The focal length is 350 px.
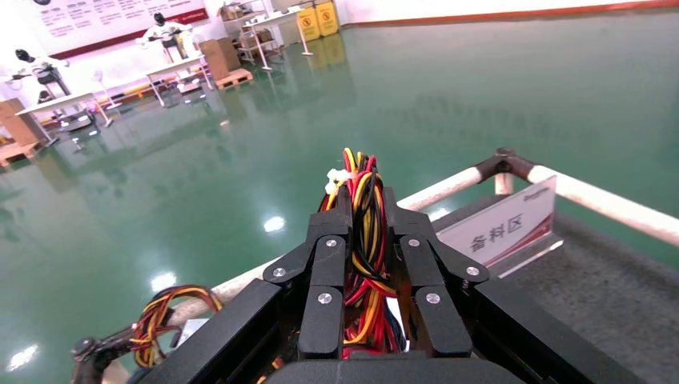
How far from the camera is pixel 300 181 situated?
3.054m

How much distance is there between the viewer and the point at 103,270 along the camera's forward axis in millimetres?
2470

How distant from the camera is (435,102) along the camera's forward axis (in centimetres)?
404.5

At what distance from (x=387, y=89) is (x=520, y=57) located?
1929 millimetres

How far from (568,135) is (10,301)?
4300 mm

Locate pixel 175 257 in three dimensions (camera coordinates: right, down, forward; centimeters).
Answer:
(-116.8, 43.2, 244.0)

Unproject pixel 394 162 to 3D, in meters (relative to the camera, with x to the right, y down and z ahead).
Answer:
(0.449, -0.291, 3.016)

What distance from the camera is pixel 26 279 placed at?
2.583m

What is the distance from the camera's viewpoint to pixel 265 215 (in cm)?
268.3

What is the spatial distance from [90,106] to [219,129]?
158.02 inches

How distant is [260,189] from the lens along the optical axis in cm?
309.2

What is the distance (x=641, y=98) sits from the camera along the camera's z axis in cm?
309.7

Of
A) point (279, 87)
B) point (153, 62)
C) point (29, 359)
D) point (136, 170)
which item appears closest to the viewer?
point (29, 359)

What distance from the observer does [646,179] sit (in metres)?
2.148

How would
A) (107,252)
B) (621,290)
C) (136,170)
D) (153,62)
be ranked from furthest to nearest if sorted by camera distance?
1. (153,62)
2. (136,170)
3. (107,252)
4. (621,290)

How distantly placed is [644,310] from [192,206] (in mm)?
3160

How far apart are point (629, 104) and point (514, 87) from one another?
1.153 metres

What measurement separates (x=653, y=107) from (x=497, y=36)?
12.482 feet

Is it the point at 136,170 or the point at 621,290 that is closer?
the point at 621,290

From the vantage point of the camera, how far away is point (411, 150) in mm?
3136

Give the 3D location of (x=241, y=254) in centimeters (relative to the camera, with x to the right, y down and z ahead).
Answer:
(-66.9, 39.2, 231.6)

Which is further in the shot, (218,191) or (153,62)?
(153,62)

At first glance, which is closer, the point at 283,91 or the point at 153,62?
the point at 283,91
